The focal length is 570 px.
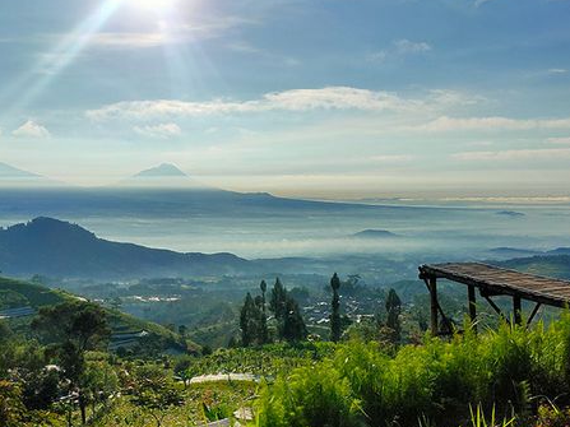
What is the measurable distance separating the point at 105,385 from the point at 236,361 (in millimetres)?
15578

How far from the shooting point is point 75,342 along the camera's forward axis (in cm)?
3539

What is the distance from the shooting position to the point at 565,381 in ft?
17.7

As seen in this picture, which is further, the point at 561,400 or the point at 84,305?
the point at 84,305

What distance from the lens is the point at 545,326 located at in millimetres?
6329

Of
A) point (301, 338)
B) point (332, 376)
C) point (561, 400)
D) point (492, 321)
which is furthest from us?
point (301, 338)

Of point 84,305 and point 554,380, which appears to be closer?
point 554,380

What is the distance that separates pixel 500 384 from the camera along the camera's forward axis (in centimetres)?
513

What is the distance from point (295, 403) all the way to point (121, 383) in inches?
809

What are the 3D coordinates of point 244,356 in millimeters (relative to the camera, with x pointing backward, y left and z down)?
(-52704, 3790, 13232)

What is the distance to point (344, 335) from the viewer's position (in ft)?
22.6

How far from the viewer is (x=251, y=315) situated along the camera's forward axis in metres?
68.0

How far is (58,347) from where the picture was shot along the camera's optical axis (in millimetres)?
33258

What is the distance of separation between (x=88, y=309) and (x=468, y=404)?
109ft

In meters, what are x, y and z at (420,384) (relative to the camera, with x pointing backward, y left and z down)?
(-4.76, -1.12, 1.42)

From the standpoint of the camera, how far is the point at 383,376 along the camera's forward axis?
4.72 metres

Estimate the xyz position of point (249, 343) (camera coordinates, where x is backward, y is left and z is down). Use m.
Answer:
(-65.29, 4.11, 14.94)

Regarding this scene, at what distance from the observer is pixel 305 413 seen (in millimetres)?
4071

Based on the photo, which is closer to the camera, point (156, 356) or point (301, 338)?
point (301, 338)

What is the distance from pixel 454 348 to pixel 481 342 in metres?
0.40

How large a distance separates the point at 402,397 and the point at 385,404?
0.16 meters

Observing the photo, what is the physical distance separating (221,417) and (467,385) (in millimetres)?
2374

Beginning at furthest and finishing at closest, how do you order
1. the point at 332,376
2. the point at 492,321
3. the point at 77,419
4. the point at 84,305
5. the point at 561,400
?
1. the point at 84,305
2. the point at 77,419
3. the point at 492,321
4. the point at 561,400
5. the point at 332,376
